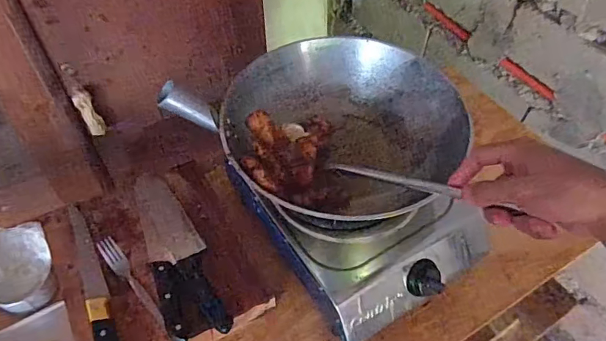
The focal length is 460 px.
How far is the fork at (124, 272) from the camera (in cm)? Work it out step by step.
Edges: (99, 240), (169, 338)
Real size ≈ 17.1 cm
Size in pixels = √((169 − 99)² + (338 − 240)²) = 120 px
Depth = focal length × real size / size in pixels = 460 × 17.1 / 120 = 65.6 cm
